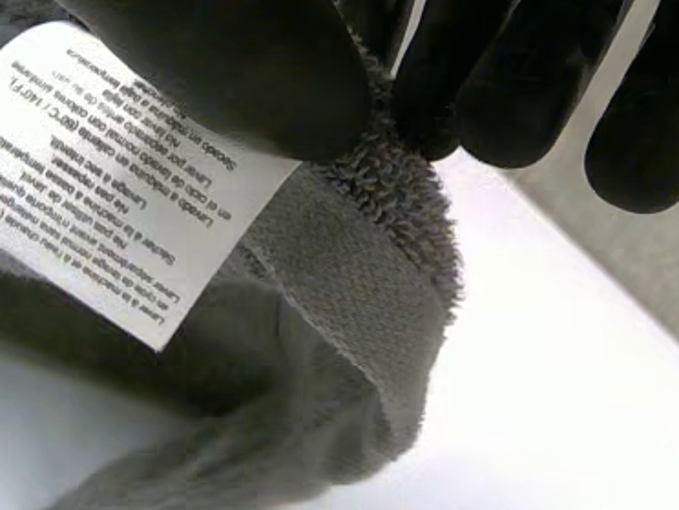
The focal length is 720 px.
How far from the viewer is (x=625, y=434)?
1.708 feet

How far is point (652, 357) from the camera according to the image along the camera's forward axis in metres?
0.62

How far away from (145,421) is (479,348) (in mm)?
249

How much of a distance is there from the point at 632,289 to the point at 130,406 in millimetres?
509

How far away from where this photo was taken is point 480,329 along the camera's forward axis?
0.54 meters

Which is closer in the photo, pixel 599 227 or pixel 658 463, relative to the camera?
pixel 658 463

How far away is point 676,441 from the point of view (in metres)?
0.54

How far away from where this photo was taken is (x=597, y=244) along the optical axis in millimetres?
711

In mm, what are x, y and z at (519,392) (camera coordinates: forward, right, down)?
(505, 128, 97)

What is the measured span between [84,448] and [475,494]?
0.21 m

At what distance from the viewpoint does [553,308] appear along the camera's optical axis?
61.0cm

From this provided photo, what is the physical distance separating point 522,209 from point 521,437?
318 millimetres

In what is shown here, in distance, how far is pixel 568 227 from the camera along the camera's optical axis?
28.82 inches

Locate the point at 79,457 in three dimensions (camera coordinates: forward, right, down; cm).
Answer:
(34.4, -11.7, 9.1)

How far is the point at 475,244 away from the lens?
2.081ft
